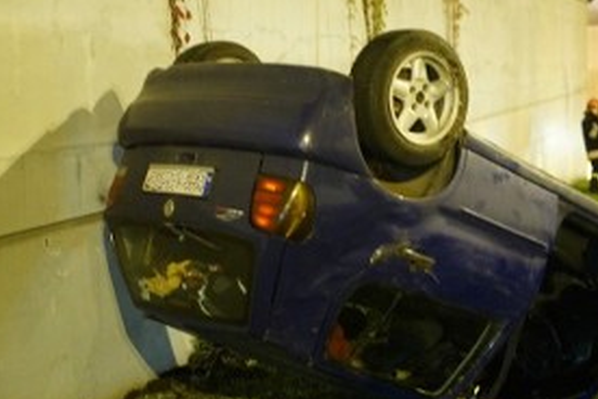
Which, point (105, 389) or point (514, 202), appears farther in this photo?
point (105, 389)

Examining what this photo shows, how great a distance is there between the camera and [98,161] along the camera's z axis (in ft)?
15.9

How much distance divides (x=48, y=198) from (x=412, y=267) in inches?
76.1

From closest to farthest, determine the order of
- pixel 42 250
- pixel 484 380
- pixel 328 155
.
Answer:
pixel 328 155 < pixel 484 380 < pixel 42 250

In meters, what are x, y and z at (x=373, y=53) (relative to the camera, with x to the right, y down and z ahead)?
(0.23, -0.44, 3.13)

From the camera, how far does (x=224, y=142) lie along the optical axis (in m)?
3.21

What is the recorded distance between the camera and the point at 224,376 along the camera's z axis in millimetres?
5351

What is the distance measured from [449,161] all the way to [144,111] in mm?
1023

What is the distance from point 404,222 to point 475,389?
35.4 inches

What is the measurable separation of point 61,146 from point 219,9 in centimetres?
153

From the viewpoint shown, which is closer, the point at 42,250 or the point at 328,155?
the point at 328,155

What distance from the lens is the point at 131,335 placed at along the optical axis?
514 cm

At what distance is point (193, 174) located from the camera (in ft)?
10.8

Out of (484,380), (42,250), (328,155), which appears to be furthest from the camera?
(42,250)

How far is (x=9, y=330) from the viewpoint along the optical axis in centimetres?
434

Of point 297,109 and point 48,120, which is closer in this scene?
point 297,109

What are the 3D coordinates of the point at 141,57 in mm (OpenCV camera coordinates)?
(-750, -688, 5137)

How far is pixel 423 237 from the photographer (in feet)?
10.5

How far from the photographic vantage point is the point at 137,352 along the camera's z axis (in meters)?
5.20

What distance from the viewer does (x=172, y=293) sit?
3.50 metres

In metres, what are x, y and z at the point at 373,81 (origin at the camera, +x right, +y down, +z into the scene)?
(0.22, -0.35, 3.09)

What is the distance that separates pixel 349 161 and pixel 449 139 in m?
0.37

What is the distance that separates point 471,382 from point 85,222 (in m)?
2.04
